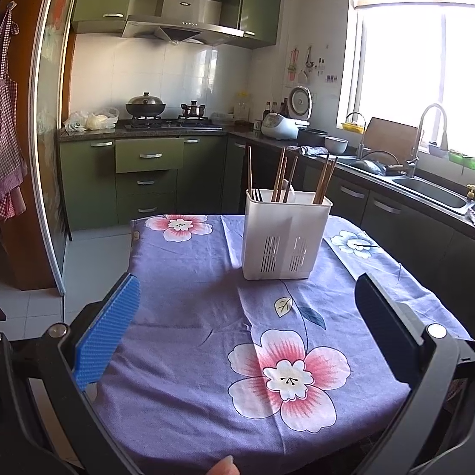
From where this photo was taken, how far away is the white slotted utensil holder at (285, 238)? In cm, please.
~44.2 cm

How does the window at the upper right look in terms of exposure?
Very bright and overexposed

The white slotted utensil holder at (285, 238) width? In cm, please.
~14.1 cm

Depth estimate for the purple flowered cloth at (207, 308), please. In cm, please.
~38.9 cm

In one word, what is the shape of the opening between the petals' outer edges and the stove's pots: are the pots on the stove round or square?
Round

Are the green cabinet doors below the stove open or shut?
The green cabinet doors below the stove are shut.

